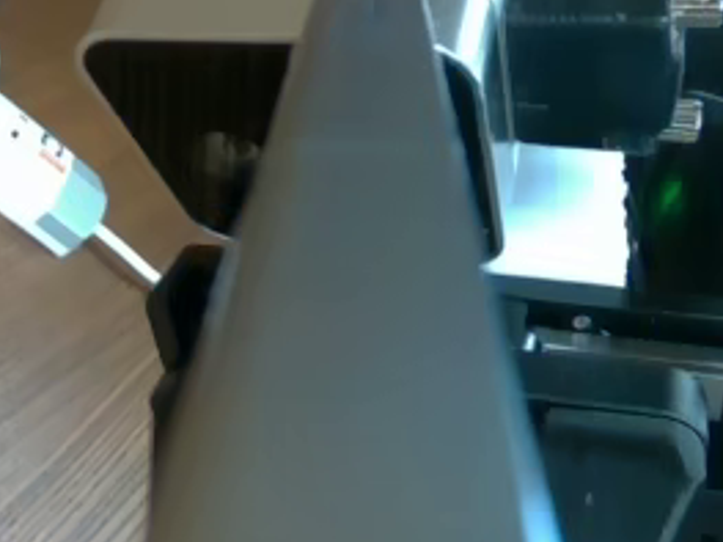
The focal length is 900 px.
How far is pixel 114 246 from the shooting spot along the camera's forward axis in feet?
1.892

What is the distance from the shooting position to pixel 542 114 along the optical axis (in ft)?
0.318

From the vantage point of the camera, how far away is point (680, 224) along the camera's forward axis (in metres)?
0.201

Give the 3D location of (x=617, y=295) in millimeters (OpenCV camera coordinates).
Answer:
(38, 4, 131)

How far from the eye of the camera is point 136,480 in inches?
20.32

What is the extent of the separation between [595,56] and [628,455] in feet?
0.159

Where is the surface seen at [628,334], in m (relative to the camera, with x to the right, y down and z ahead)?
(0.039, 0.009, 0.131)

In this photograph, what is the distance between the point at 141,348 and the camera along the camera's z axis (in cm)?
56.6

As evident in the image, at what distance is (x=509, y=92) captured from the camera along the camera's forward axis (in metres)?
0.094

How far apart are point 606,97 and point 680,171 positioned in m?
0.118

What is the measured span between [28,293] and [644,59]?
1.572ft

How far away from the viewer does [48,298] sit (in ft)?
1.725

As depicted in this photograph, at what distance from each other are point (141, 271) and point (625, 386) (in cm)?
50.3

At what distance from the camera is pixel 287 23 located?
0.082m

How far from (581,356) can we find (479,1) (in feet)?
0.182

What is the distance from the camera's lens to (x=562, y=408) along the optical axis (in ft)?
0.369

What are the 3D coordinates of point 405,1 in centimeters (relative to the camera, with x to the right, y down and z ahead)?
(0.4, -2.4, 7.7)
